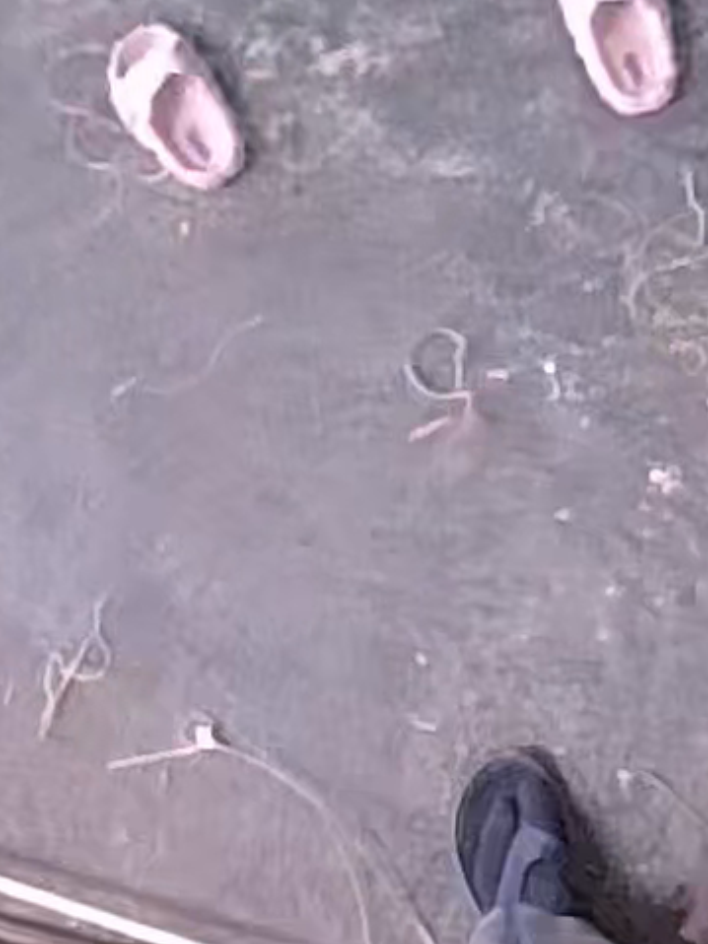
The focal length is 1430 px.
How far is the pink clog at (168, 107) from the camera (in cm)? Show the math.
Endpoints: (127, 31), (223, 188)
Real span ≈ 19.3 cm
Span in pixels = √((223 − 127)² + (188 − 31)²) = 184 px
Distance from the camera = focal length × real span / span in pixels = 1430 × 19.3 / 184 = 150.0 cm
